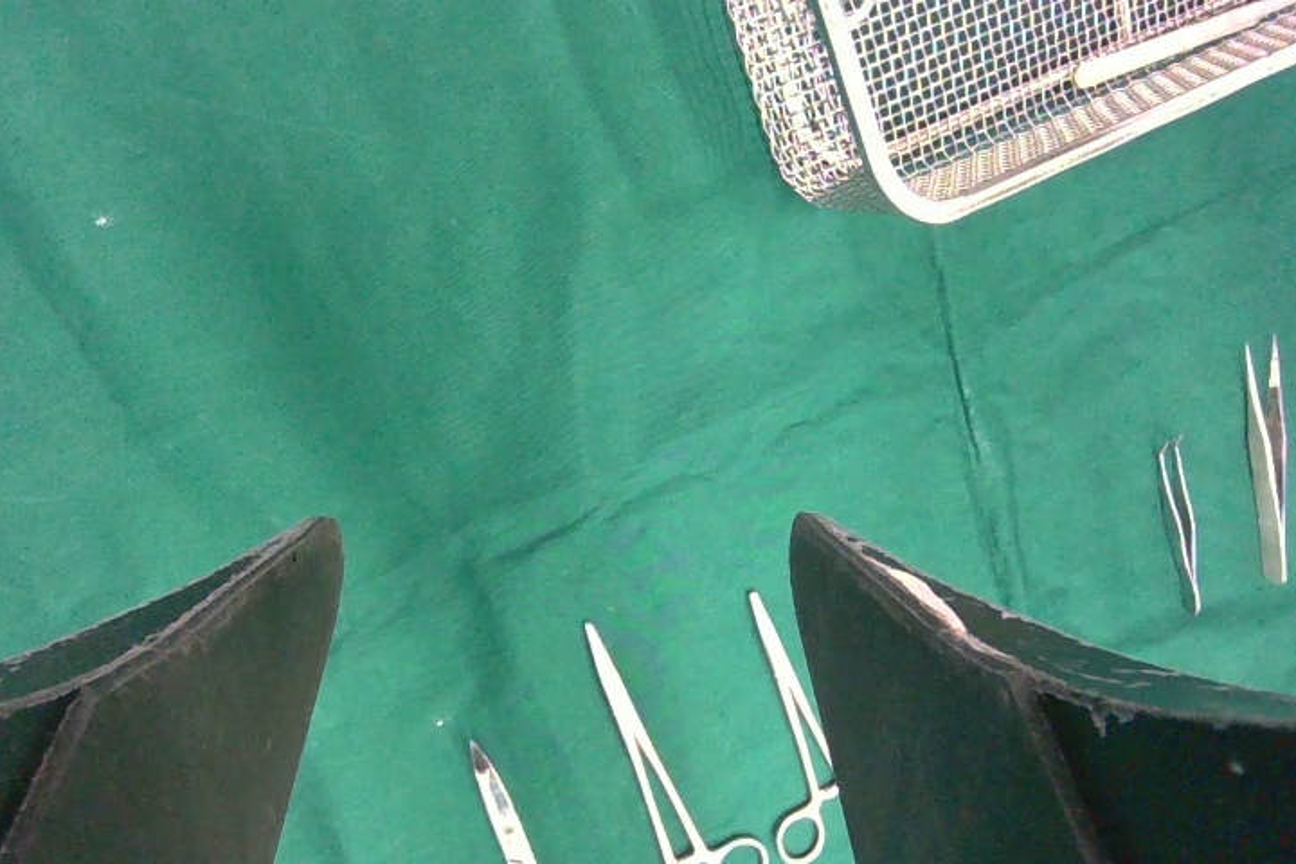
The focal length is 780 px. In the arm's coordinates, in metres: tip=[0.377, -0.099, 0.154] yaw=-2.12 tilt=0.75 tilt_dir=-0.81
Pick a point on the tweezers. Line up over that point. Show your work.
Tweezers: at (1172, 467)
Spot straight below the gripper: (477, 427)
Gap right in the image ≈ 0.335 m
Gap up in the image ≈ -0.035 m
Image right, in the arm's axes = (cos(yaw), sin(yaw)) = (cos(-2.12), sin(-2.12)) = (-0.522, -0.853)
Image up, in the arm's axes = (-sin(yaw), cos(yaw)) = (0.853, -0.522)
Move = gap right · image right + gap up · image up = 0.335 · (-0.522, -0.853) + (-0.035) · (0.853, -0.522) = (-0.205, -0.267) m
Target = tip + move = (0.377, -0.099) + (-0.205, -0.267) = (0.172, -0.366) m
Distance to move = √((-0.205)² + (-0.267)²) = 0.337 m
Lined up before the move (within 0.02 m)? 0.337 ≥ 0.02, so no
